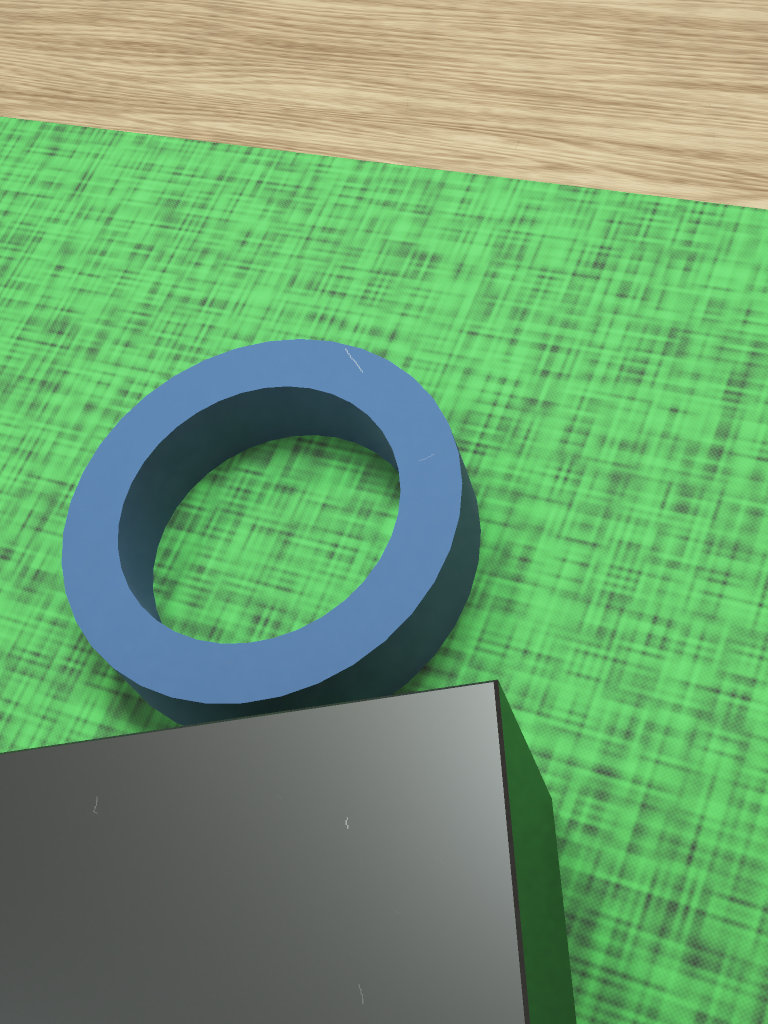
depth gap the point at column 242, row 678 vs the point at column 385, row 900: 0.08 m.
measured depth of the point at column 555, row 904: 0.31 m.
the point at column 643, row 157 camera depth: 1.25 m.
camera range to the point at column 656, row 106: 1.28 m.
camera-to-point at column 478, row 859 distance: 0.26 m.
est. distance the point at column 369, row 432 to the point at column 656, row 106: 0.99 m.
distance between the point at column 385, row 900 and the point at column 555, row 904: 0.06 m.
